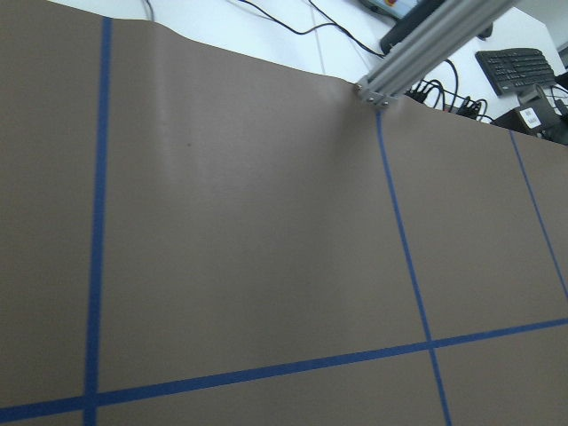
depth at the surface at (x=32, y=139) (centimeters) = 37.4
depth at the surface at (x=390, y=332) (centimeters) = 50.8
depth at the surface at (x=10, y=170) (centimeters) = 35.6
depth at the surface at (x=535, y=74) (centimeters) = 130.1
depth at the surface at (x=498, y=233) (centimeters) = 70.8
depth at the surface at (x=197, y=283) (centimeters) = 40.5
